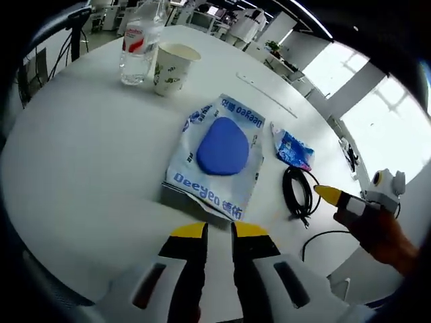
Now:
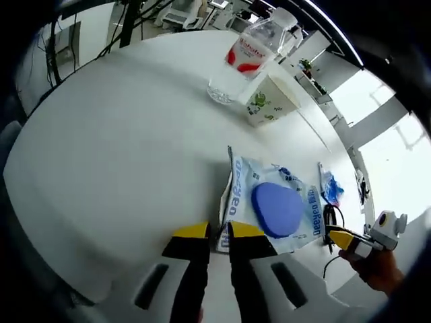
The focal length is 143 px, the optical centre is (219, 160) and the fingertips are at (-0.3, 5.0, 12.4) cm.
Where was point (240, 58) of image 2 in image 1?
[127, 42]
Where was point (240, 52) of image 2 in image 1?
[127, 38]
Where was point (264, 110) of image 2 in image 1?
[162, 75]
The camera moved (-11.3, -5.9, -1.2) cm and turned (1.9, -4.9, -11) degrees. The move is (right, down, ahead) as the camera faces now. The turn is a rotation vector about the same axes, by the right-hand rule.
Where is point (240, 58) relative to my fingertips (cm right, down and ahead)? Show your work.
Match in image 1: (127, 42)
Lens distortion: too large to triangulate
Depth ≈ 14.4 cm
Right of the camera ≈ 2.6 cm
Down from the camera ≈ -12.8 cm
Offset = (right, down, depth) - fingertips = (2.6, -12.8, 14.4) - (-0.3, 5.0, 12.4) = (2.9, -17.8, 2.0) cm
Between the fingers? no
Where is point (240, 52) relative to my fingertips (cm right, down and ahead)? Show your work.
Match in image 1: (127, 38)
Lens distortion: too large to triangulate
Depth ≈ 13.8 cm
Right of the camera ≈ 2.6 cm
Down from the camera ≈ -13.4 cm
Offset = (right, down, depth) - fingertips = (2.6, -13.4, 13.8) - (-0.3, 5.0, 12.4) = (2.9, -18.4, 1.4) cm
Between the fingers? no
